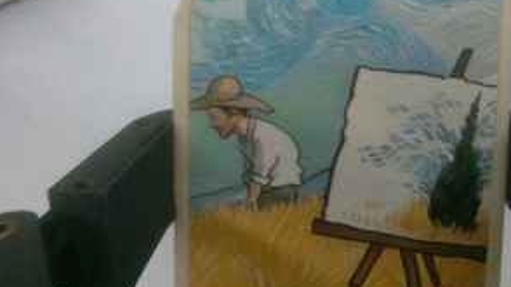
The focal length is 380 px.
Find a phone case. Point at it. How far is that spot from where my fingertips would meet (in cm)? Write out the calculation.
Where the fingertips would meet: at (338, 122), depth ≈ 11.2 cm
Phone case: at (346, 16), depth ≈ 7.5 cm
Forward = object depth − fingertip depth = 7.5 − 11.2 = -3.7 cm
Right of the fingertips ≈ -0.1 cm
Down from the fingertips ≈ -2.3 cm
Total distance = √(forward² + right² + down²) = √((-3.7)² + (-0.1)² + (-2.3)²) = 4.4 cm
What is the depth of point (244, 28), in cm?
7.4
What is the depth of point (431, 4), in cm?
7.6
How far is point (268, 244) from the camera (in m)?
0.078
